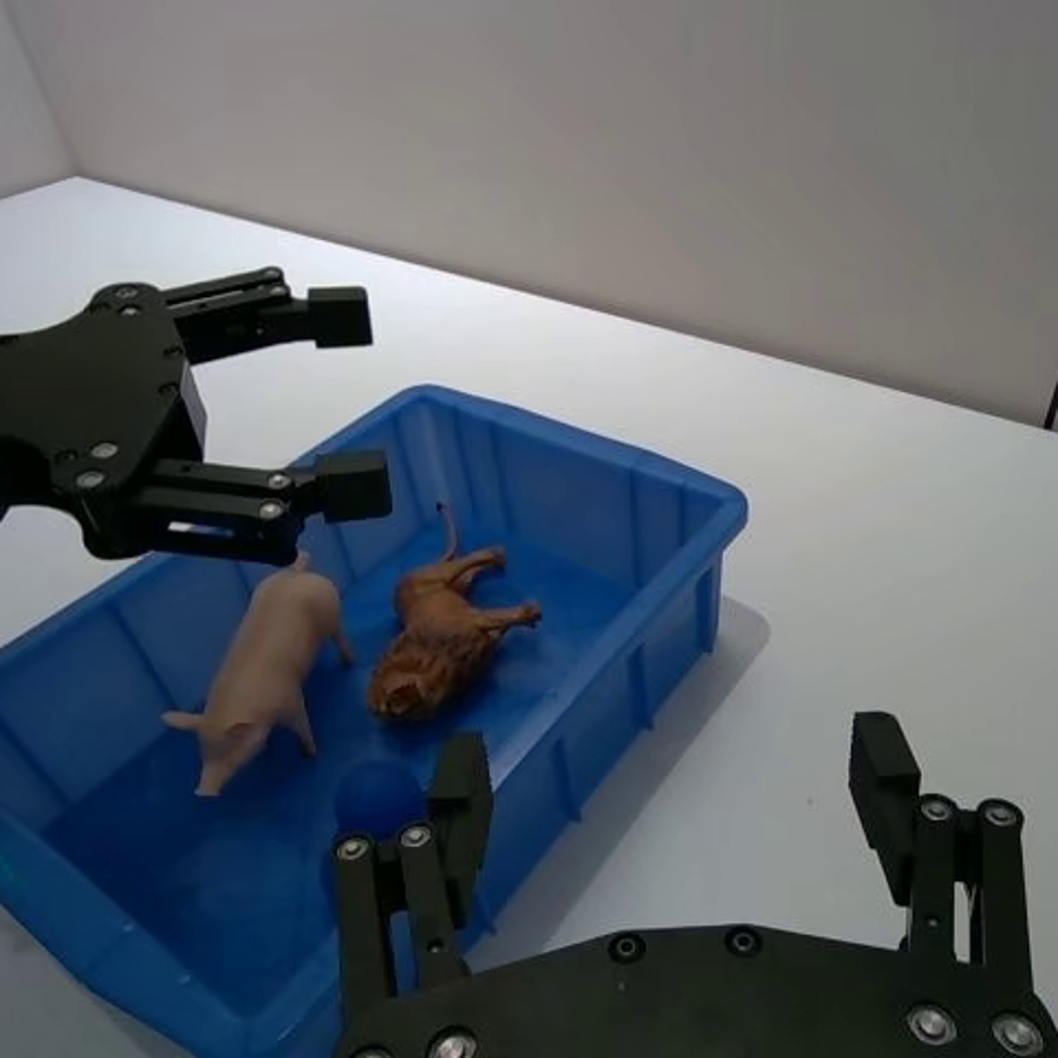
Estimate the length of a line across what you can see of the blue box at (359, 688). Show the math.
Real size ≈ 24.5 cm
Edges: (45, 943), (650, 454)
Size in the image = √((650 - 45)² + (943 - 454)²) = 778 px
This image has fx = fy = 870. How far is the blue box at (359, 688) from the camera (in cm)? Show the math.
Depth = focal length × real size / size in the image = 870 × 24.5 / 778 = 27.4 cm
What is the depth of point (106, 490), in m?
0.205
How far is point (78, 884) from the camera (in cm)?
22.1
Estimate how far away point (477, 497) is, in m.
0.420
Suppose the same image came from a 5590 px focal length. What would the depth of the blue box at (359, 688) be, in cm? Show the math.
Depth = focal length × real size / size in the image = 5590 × 24.5 / 778 = 176.0 cm
